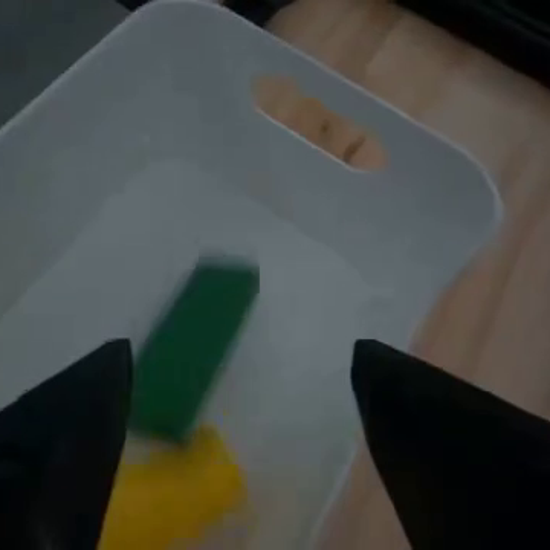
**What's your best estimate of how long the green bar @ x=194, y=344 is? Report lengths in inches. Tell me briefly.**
3.0 in.

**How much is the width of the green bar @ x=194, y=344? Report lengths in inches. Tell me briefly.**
Maybe 1.1 in.

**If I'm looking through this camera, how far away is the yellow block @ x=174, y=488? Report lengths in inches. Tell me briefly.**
It's 6.3 in away.

